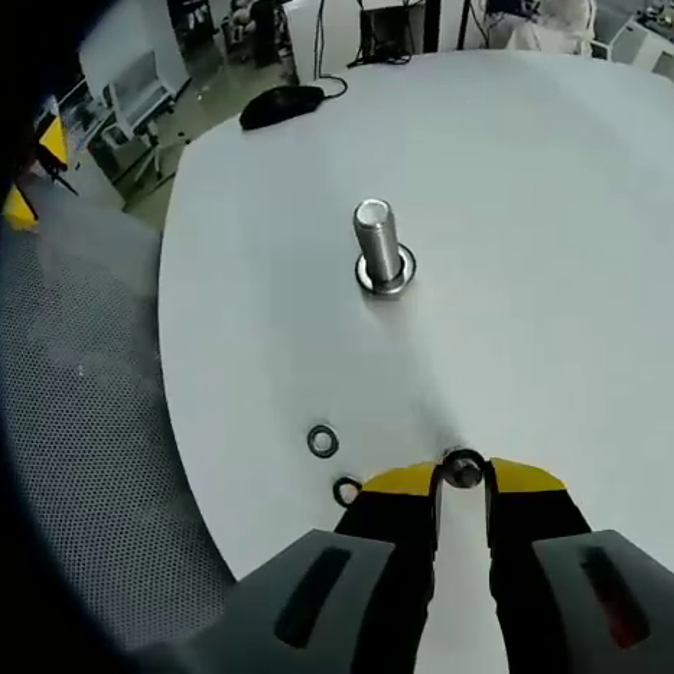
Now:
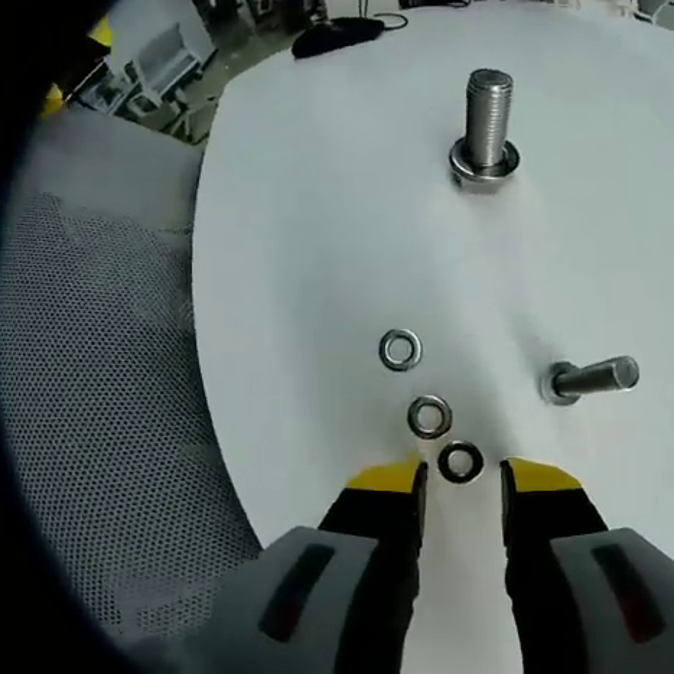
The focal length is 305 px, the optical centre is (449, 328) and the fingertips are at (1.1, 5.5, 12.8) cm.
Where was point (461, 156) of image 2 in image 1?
[365, 270]
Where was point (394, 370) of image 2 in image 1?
[320, 456]
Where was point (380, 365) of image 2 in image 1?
[309, 452]
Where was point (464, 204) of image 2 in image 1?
[370, 312]
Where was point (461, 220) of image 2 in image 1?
[368, 328]
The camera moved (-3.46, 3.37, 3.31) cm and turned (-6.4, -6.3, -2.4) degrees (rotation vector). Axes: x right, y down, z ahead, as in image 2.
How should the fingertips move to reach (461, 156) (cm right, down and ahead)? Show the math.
Same point in image 1: (365, 270)
Lens distortion: too large to triangulate
Depth ≈ 14.1 cm
Right of the camera ≈ 0.6 cm
Down from the camera ≈ -9.0 cm
From the fingertips = (right, down, depth) − fingertips = (0.6, -9.0, 14.1) − (1.1, 5.5, 12.8) = (-0.5, -14.5, 1.3) cm
Between the fingers? no
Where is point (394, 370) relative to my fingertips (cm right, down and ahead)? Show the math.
Same point in image 1: (320, 456)
Lens distortion: too large to triangulate
Depth ≈ 13.4 cm
Right of the camera = (x − centre x) × depth / focal length = (394 − 449) × 13.4 / 305 = -2.4 cm
Down from the camera = (y − centre y) × depth / focal length = (370 − 328) × 13.4 / 305 = 1.8 cm
From the fingertips = (right, down, depth) − fingertips = (-2.4, 1.8, 13.4) − (1.1, 5.5, 12.8) = (-3.5, -3.7, 0.6) cm
Between the fingers? no
